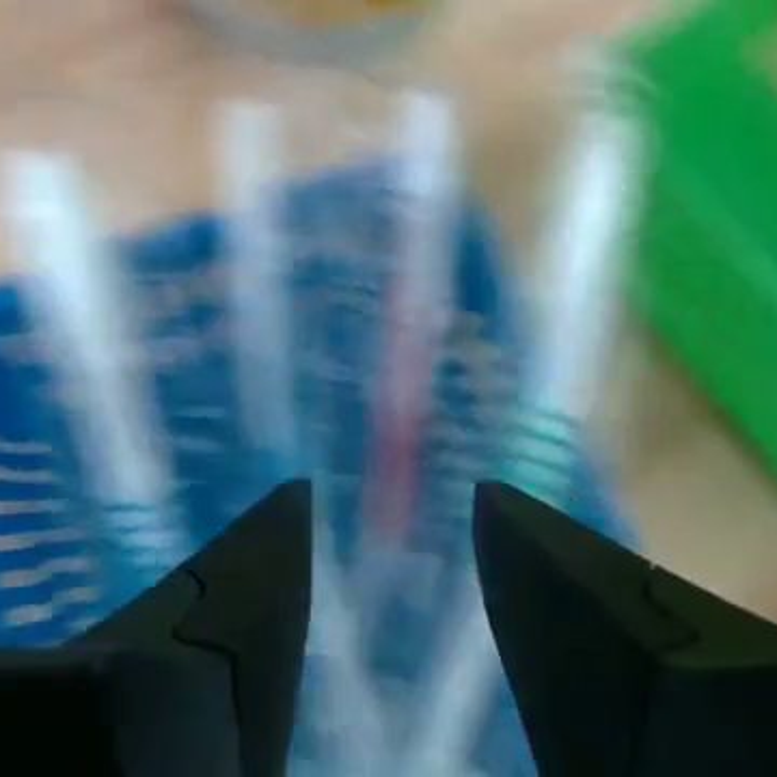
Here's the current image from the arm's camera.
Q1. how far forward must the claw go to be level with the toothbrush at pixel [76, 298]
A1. Approx. 0.076 meters.

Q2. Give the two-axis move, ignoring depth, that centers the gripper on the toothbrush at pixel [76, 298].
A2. 0.075 meters to the left; 0.018 meters up.

